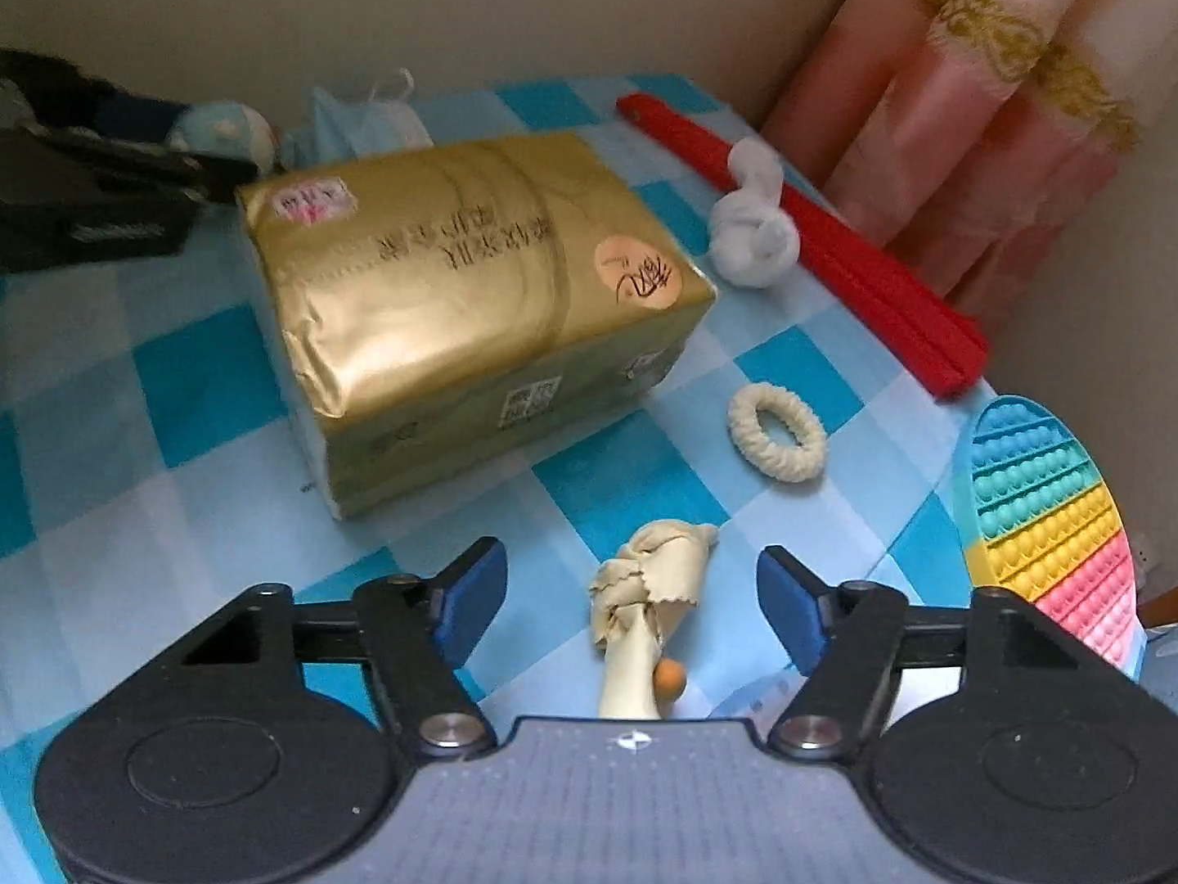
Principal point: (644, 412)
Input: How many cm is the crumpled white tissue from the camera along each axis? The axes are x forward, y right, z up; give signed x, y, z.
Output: (28.6, 5.8, 8.6)
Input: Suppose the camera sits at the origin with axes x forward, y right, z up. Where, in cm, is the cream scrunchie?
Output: (26.0, 6.3, -0.8)
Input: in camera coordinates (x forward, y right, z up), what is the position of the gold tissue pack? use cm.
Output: (16.0, -4.1, 3.3)
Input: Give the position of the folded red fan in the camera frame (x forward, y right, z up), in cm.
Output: (33.7, 11.4, 10.4)
